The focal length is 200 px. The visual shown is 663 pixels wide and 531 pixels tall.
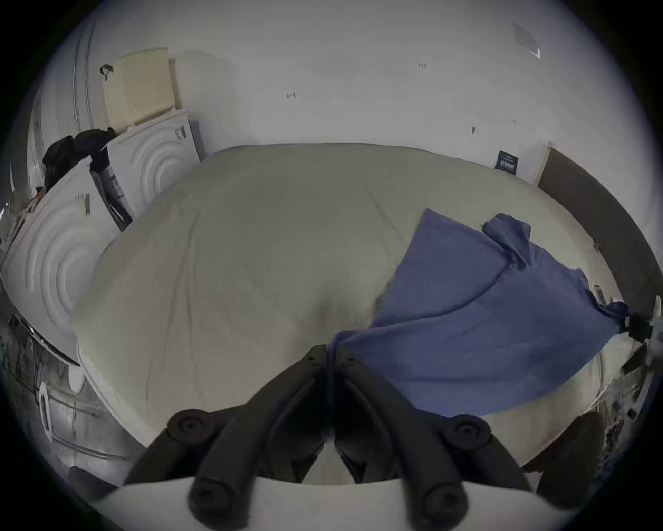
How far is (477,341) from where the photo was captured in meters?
0.188

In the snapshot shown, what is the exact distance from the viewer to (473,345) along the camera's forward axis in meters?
0.186

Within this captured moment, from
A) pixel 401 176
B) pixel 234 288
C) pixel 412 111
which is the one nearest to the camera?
pixel 234 288

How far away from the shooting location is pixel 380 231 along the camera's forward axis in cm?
35.3

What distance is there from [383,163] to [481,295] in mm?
563

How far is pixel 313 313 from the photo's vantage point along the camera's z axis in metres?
0.251

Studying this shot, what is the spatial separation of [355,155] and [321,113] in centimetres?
38.2

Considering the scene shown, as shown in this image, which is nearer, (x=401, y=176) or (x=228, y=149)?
(x=401, y=176)

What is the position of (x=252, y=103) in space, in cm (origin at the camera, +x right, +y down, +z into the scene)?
(-42.9, -88.0, 76.2)

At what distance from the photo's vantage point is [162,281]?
293mm

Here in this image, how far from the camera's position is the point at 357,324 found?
0.238 metres

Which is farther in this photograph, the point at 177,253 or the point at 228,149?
the point at 228,149

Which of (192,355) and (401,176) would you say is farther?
(401,176)

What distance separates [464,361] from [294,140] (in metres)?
1.154

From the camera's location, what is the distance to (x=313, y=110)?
0.794 meters

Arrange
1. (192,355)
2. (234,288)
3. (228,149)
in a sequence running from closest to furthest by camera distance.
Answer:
(192,355), (234,288), (228,149)

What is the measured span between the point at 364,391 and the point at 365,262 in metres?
0.247

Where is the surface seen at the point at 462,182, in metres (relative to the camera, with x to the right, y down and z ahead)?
(0.460, -0.295, 0.550)

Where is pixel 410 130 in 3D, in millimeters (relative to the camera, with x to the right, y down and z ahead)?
(405, -703, 807)

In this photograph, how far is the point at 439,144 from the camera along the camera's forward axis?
823 mm

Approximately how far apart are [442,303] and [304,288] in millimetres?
199

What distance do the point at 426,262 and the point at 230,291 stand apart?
1.034ft

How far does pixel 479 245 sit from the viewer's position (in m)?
0.313
